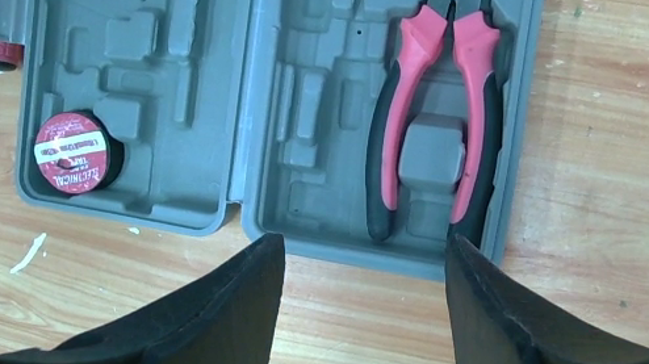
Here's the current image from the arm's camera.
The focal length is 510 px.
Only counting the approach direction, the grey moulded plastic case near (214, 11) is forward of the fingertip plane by 15cm.
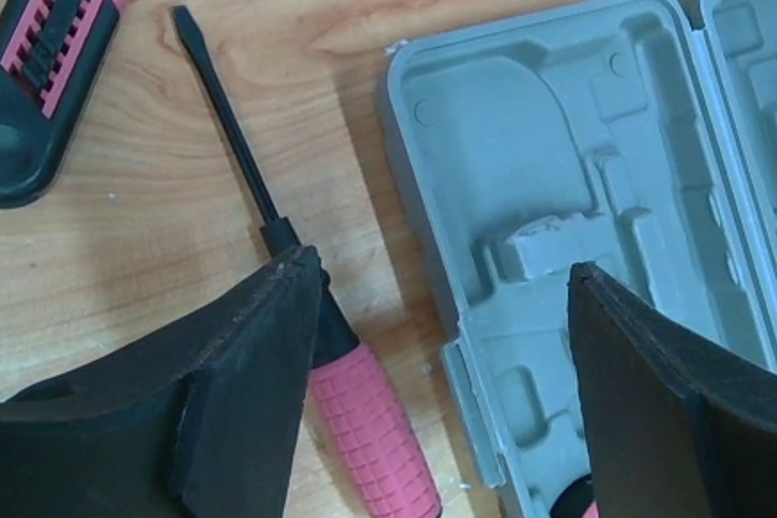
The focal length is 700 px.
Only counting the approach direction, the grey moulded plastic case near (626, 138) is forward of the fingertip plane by 10cm.
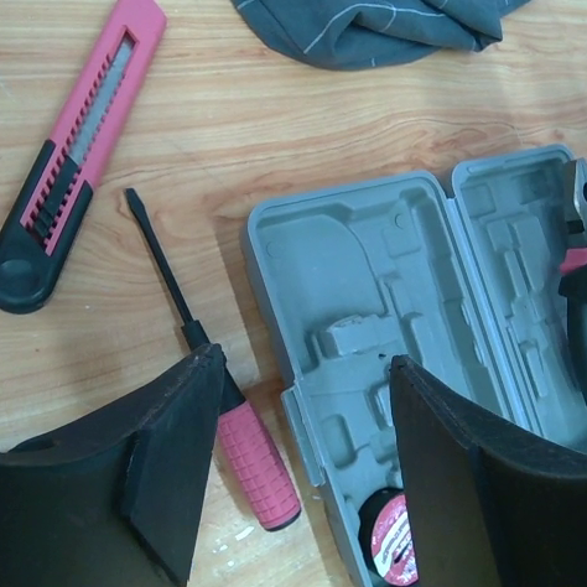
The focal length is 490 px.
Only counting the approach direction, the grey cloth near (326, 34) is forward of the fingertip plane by 19cm.
